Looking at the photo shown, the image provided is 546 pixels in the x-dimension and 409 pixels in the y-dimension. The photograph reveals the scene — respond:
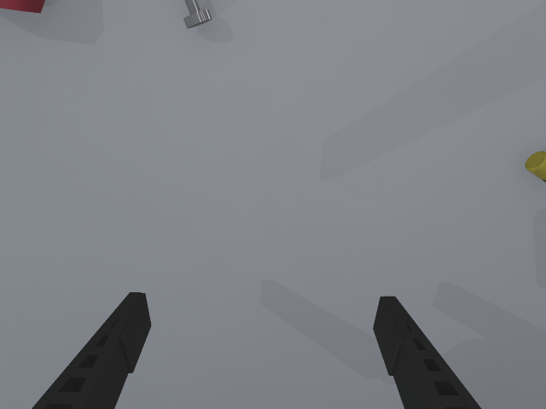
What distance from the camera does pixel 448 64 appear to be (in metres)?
0.136

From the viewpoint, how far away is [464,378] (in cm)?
22.2

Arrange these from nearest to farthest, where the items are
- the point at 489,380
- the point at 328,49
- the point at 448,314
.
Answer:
the point at 328,49
the point at 448,314
the point at 489,380

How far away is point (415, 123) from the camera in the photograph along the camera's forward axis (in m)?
0.146

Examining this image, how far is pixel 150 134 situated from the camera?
14.3 centimetres

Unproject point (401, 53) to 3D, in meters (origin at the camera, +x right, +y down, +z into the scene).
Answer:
(0.050, -0.059, 0.134)

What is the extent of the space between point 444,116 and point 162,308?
0.167 metres

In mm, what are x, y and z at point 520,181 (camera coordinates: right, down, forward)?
(117, -11, 161)

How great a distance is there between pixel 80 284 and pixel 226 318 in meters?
0.078

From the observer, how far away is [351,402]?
228 millimetres

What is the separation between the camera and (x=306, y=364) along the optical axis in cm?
20.9

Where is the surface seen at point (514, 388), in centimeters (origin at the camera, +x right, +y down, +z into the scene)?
(16.2, 12.4, 22.9)

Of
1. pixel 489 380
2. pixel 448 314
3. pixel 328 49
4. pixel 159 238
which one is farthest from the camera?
pixel 489 380

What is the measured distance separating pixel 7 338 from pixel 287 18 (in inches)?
8.59

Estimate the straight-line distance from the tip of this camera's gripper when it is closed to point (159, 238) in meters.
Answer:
0.068

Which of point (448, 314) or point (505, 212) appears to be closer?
point (505, 212)

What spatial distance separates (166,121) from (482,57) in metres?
0.129

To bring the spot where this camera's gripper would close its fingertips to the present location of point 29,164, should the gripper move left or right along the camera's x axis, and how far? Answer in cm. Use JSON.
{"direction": "left", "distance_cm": 10.1}

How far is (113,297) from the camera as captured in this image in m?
0.180

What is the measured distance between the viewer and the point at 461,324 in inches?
7.89

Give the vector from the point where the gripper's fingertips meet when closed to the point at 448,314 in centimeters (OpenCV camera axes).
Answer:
(10.4, 2.4, 7.0)

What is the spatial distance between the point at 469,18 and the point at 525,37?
0.082 feet

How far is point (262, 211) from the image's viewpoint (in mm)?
162

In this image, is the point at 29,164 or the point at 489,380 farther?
the point at 489,380

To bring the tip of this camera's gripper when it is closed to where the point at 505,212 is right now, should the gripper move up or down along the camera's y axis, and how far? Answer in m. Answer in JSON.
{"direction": "up", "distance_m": 0.036}

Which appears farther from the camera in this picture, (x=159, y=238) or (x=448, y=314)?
(x=448, y=314)

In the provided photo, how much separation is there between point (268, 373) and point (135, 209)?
0.131 m
